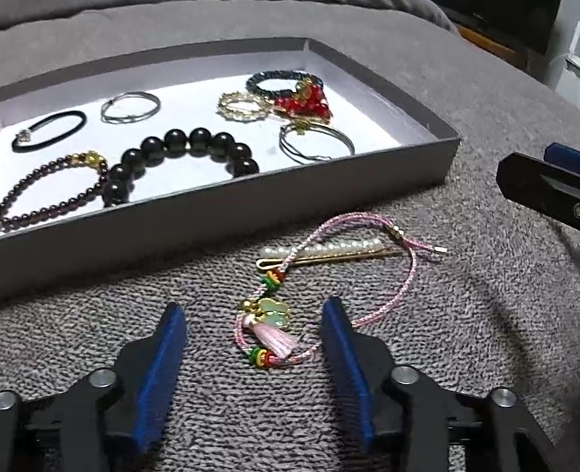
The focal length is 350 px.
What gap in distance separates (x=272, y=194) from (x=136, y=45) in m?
0.339

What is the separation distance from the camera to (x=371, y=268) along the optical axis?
0.151m

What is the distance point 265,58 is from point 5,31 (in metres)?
0.553

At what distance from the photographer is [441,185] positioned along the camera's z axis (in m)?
0.205

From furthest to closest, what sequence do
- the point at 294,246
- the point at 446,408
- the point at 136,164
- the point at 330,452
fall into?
the point at 136,164, the point at 294,246, the point at 330,452, the point at 446,408

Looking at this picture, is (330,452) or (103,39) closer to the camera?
(330,452)

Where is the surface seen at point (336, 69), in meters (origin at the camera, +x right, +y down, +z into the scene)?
(0.043, -0.144, 0.280)

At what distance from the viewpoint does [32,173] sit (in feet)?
0.540

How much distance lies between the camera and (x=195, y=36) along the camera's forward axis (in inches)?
15.06

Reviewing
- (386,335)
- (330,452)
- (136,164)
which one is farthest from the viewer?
(136,164)

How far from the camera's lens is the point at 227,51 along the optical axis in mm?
270

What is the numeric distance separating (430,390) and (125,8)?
0.704 metres

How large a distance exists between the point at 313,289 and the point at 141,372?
0.256 feet

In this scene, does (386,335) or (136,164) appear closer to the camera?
(386,335)

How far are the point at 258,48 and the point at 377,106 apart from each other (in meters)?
0.121

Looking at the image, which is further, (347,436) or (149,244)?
(149,244)

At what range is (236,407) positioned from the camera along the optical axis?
101 millimetres

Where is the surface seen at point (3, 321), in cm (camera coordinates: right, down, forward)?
(-11.4, 3.6, 10.3)

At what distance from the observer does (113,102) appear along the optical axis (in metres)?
0.238

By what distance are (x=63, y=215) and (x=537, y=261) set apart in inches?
10.24

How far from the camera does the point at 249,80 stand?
0.269 metres

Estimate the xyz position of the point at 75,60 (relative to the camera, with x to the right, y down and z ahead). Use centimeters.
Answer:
(-23.9, -19.9, 30.6)

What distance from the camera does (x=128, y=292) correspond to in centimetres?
12.6
